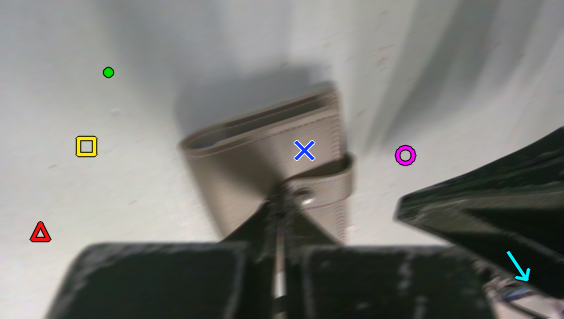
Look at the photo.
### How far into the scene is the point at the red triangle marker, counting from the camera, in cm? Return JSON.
{"answer_cm": 13.6}

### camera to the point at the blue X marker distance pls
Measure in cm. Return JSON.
{"answer_cm": 13.8}

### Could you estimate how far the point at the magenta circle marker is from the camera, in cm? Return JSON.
{"answer_cm": 18.5}

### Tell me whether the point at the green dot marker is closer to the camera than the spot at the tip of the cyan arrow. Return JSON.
{"answer": true}

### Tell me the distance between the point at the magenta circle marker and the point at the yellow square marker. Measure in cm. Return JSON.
{"answer_cm": 17.4}

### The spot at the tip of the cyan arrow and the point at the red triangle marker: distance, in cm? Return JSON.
{"answer_cm": 23.5}

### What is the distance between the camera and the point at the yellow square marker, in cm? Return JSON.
{"answer_cm": 12.0}

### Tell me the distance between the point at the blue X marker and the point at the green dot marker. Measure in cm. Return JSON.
{"answer_cm": 8.7}

